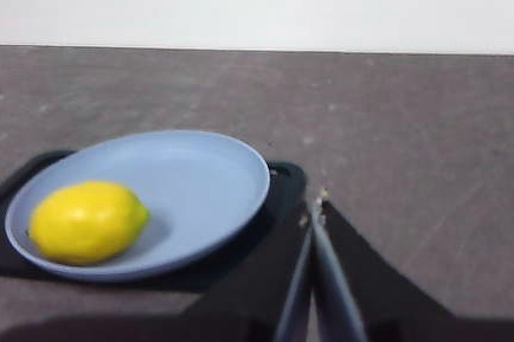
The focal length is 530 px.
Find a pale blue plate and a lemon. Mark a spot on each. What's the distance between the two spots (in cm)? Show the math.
Pale blue plate: at (200, 182), depth ≈ 47.1 cm
Lemon: at (84, 224), depth ≈ 36.1 cm
Difference across the image ≈ 5.6 cm
Depth difference = 47.1 - 36.1 = 11.0 cm
Total distance = sqrt(difference across the image^2 + depth difference^2) = sqrt(5.6^2 + 11.0^2) = 12.3 cm
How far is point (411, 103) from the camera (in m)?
0.635
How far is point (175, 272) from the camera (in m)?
0.378
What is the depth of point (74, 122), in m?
0.616
